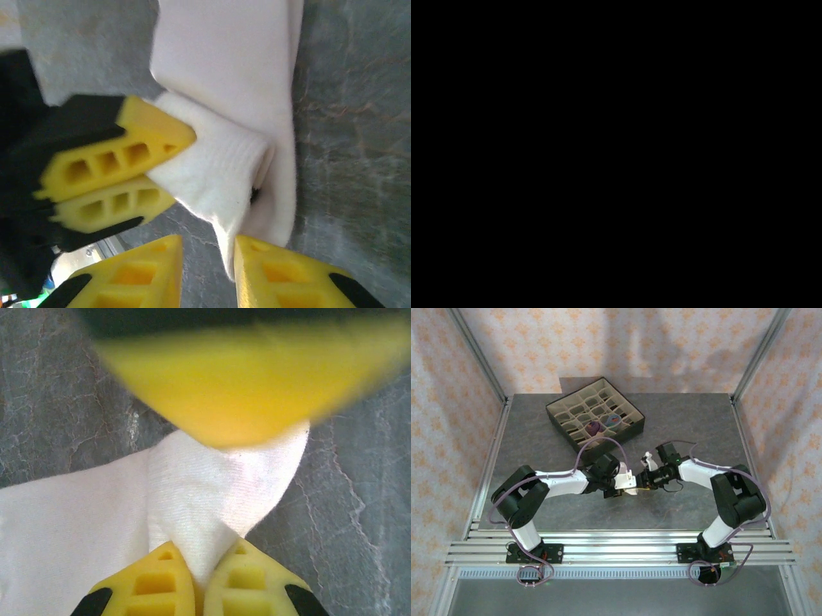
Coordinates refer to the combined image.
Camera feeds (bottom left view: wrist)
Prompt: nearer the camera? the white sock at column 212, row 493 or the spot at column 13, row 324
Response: The white sock at column 212, row 493

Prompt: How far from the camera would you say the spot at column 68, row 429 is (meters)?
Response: 0.131 m

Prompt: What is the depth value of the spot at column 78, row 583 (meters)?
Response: 0.118 m

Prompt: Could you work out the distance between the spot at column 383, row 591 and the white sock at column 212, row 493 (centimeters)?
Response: 7.9 cm

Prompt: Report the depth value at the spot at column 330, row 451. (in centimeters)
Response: 10.6 cm

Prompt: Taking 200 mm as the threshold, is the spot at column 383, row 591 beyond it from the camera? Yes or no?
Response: No

